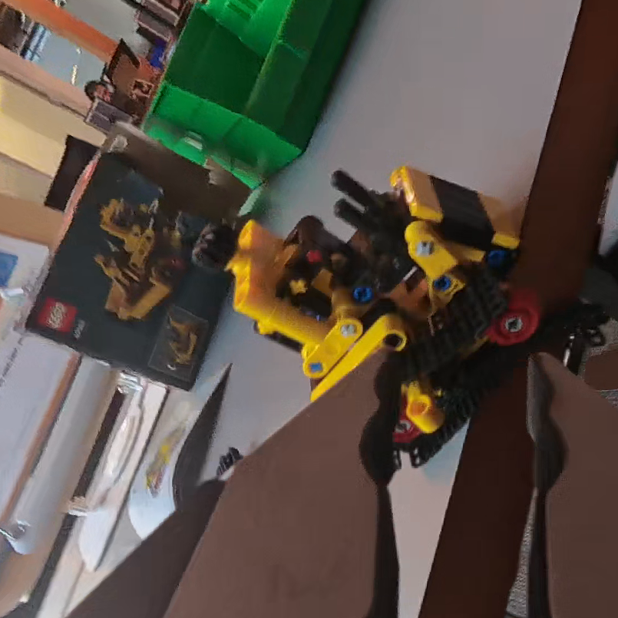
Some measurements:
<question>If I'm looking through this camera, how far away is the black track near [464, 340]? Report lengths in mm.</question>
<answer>Estimated at 163 millimeters.</answer>
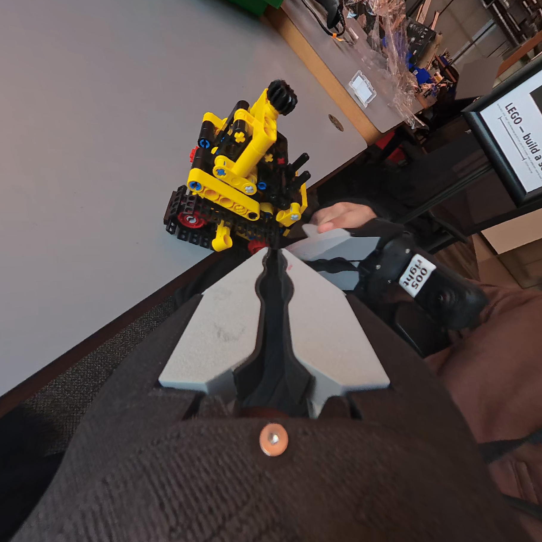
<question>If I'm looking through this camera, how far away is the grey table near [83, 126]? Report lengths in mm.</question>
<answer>Estimated at 135 millimeters.</answer>
